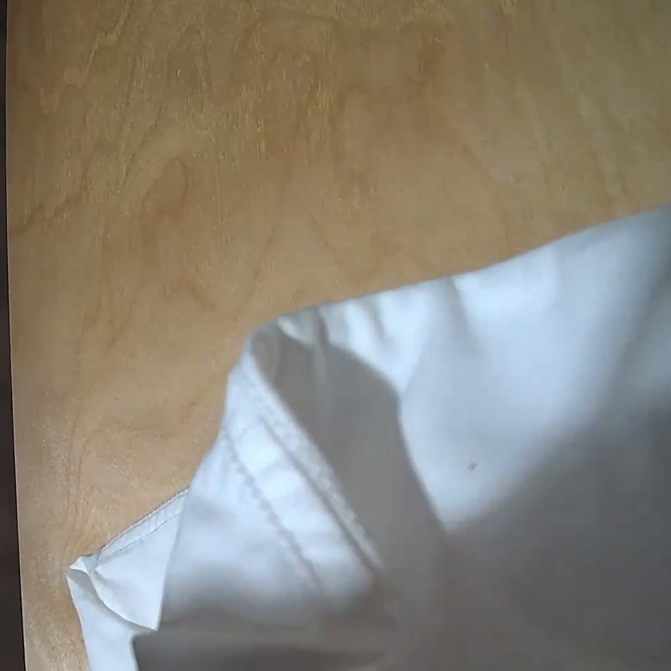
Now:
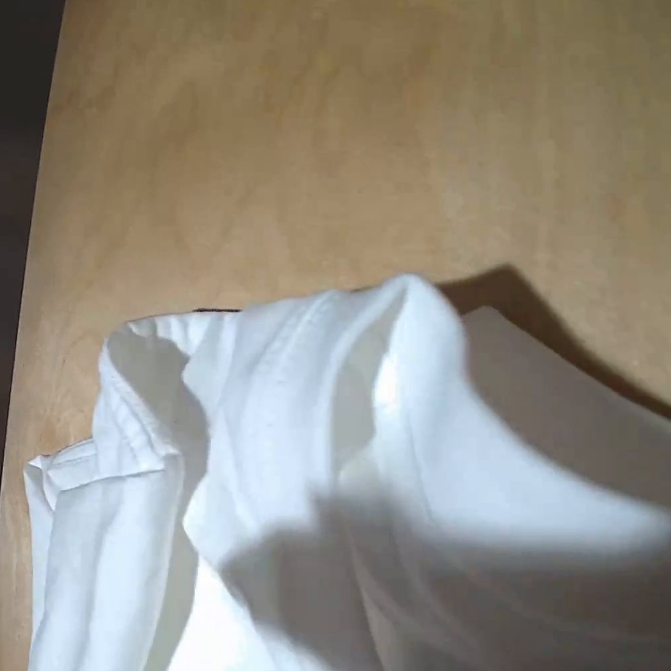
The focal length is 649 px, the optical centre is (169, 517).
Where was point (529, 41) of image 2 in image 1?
[535, 23]
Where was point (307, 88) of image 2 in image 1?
[314, 122]
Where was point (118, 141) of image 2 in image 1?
[101, 234]
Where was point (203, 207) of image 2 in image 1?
[221, 261]
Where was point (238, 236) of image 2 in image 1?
[271, 274]
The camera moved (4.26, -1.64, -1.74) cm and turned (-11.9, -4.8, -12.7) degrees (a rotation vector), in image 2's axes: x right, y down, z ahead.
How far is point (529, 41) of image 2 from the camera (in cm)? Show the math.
In image 1: (535, 23)
Lens distortion: too large to triangulate
Depth ≈ 10.5 cm
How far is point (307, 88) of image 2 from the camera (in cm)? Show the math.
In image 1: (314, 122)
Lens distortion: too large to triangulate
Depth ≈ 15.4 cm
